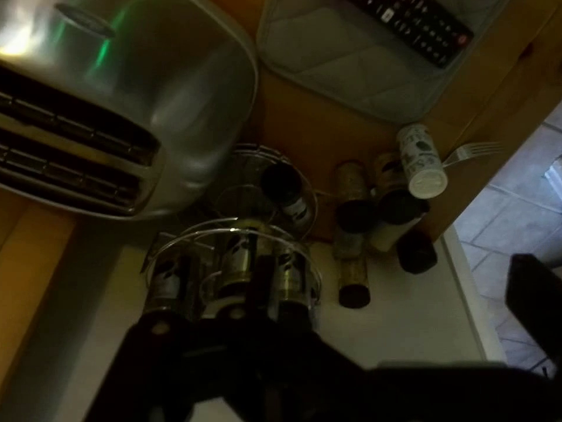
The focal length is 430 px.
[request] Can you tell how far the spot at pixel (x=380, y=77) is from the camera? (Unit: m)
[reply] 0.444
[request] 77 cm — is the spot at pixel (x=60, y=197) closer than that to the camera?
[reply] Yes
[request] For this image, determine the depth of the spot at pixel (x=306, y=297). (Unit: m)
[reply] 0.379
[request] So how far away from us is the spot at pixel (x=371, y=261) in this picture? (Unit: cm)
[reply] 67.0
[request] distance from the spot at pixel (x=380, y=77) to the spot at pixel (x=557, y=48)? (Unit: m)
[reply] 0.185
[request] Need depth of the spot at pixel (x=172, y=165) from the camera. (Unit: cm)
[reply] 32.3
